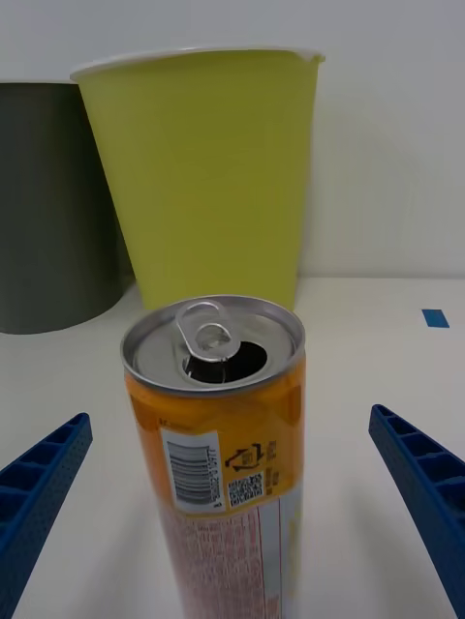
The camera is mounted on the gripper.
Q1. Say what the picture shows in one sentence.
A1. An opened orange drink can stands between two blue gripper fingers, with a yellow-green bin and a dark grey bin behind it.

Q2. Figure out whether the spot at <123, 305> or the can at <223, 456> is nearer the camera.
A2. the can at <223, 456>

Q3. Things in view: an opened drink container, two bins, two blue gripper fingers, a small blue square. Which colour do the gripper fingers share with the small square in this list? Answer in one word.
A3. Blue

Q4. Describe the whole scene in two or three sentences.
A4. A tall, opened drink can with an orange band, a barcode and a QR code stands on a white surface between two blue gripper fingers. Behind it are a yellow-green bin and, to the left, a dark grey one, against a pale wall. A small blue square lies on the surface at the right.

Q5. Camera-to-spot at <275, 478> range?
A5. about 106 millimeters

